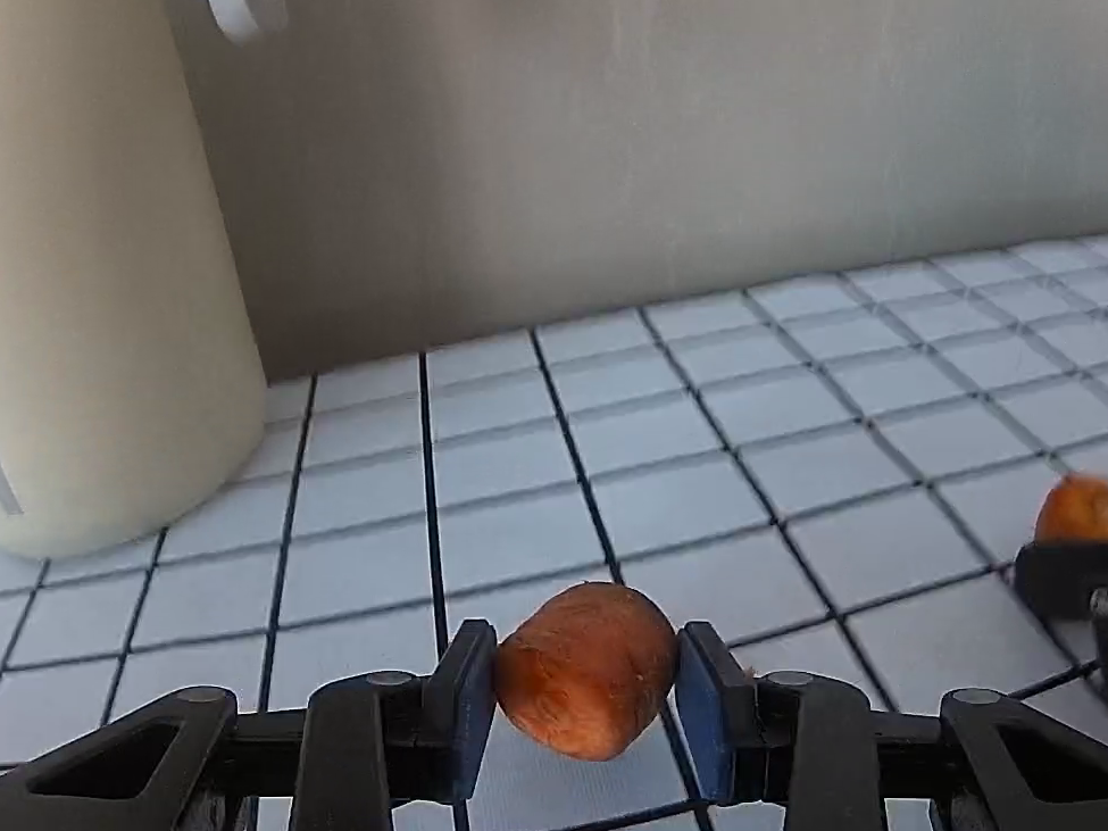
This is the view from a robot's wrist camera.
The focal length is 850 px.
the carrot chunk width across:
3.2 centimetres.
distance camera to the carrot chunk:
13.1 centimetres.
